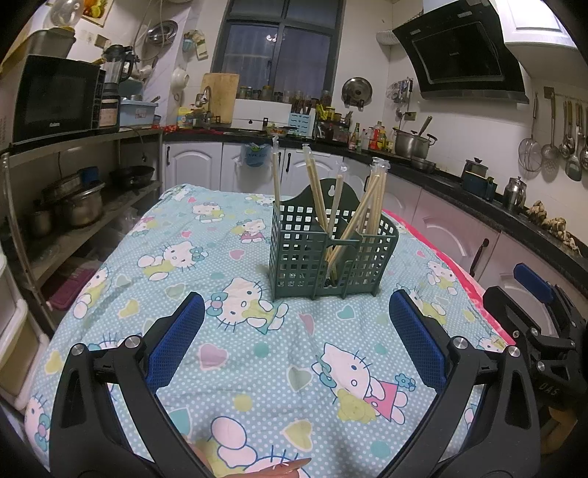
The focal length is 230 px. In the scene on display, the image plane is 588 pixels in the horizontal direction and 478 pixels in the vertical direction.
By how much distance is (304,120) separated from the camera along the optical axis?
1807 mm

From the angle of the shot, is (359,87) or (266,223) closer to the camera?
(266,223)

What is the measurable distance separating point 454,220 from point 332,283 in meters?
0.545

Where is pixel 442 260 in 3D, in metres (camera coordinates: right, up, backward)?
(0.373, -0.064, -0.478)

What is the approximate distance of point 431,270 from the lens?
0.427 metres

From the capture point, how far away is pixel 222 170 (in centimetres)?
138.6

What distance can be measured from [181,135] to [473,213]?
1561 millimetres

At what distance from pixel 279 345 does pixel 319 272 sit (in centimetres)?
11.6

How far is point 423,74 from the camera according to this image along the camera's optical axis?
1.080m

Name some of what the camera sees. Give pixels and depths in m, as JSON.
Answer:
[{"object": "table", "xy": [257, 371], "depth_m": 0.199}, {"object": "green utensil caddy", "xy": [333, 254], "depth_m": 0.304}]

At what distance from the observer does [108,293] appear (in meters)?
0.233

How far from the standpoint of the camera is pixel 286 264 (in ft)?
0.948

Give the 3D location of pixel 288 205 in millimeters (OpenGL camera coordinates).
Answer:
(-8, 42, -328)

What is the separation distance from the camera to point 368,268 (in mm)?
323

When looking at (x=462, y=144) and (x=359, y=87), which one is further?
(x=359, y=87)

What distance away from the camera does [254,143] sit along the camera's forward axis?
1338 mm

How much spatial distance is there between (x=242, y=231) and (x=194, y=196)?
0.855 ft

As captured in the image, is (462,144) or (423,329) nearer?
(423,329)
